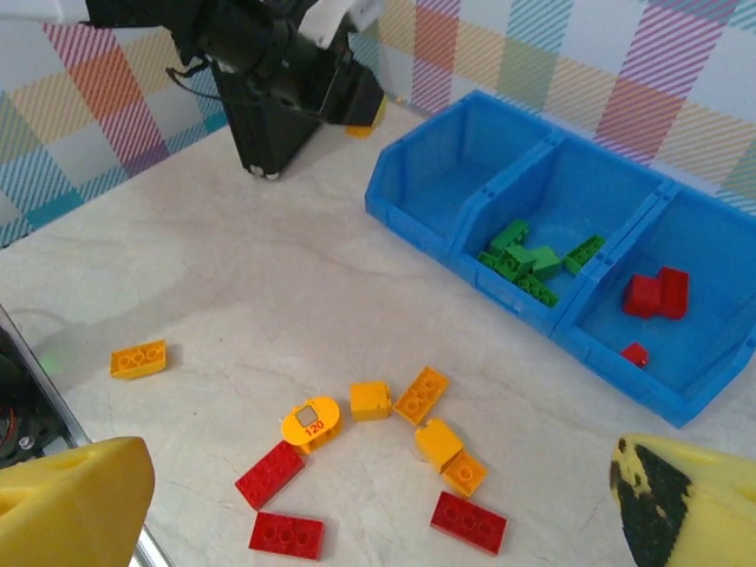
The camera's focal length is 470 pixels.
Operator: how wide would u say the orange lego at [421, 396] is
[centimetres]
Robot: 3.3 centimetres.
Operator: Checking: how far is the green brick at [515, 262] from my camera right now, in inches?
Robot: 22.6 inches.
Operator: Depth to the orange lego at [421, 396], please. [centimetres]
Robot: 50.7 centimetres.
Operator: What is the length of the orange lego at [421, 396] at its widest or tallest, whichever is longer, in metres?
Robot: 0.064 metres.
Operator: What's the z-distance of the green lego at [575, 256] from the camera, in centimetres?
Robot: 60.8 centimetres.
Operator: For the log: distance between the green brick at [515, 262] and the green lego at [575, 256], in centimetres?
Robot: 9.7 centimetres.
